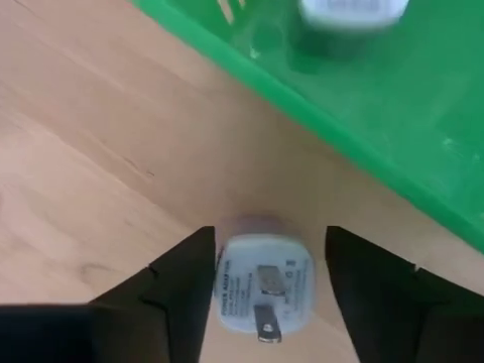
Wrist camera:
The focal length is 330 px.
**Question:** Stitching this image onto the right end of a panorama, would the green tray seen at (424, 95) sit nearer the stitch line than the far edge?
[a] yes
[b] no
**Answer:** [b]

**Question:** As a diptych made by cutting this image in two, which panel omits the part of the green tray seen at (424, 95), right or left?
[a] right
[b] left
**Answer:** [b]

